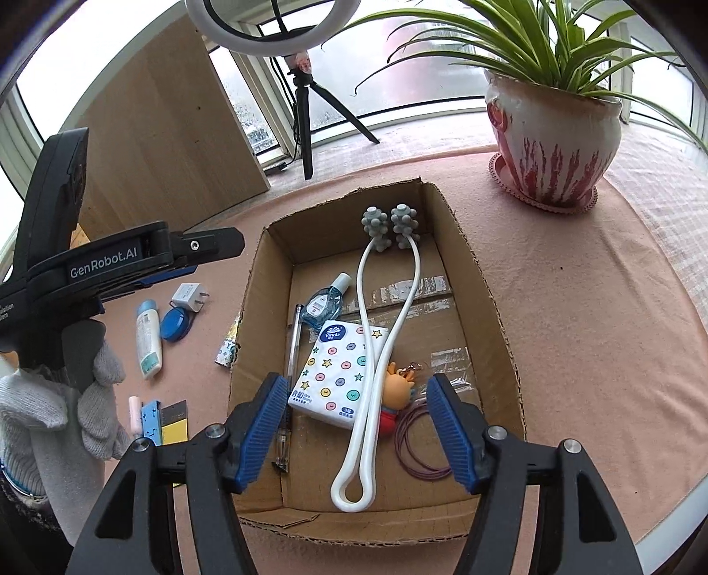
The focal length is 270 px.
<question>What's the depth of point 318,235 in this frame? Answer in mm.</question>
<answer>The camera is 269 millimeters from point 318,235.</answer>
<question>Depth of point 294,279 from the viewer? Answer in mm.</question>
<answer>Its depth is about 285 millimeters.</answer>
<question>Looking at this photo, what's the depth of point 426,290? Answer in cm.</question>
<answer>About 23.0 centimeters.</answer>
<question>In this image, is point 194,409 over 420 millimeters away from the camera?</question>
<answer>No</answer>
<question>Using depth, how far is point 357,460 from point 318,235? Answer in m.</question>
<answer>Looks like 0.212 meters.</answer>
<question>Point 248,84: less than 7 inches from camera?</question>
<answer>No</answer>
